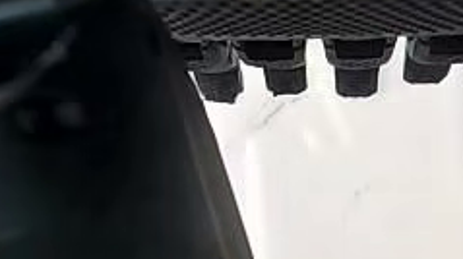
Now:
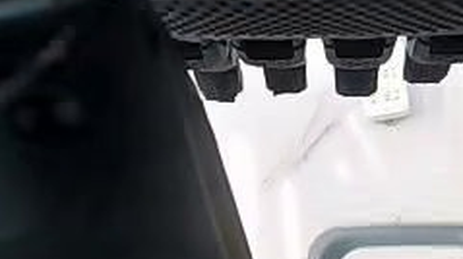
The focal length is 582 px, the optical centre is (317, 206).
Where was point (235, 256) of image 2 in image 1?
on the gripper
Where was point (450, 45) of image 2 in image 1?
on the gripper
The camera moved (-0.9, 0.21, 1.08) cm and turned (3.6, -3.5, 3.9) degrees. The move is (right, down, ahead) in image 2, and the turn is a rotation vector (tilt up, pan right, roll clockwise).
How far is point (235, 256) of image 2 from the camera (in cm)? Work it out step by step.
Same point in image 1: it moves with the camera, so can't triangulate
Depth ≈ 6.8 cm
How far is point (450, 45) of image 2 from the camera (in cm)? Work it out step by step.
Same point in image 1: it moves with the camera, so can't triangulate
Depth ≈ 10.8 cm
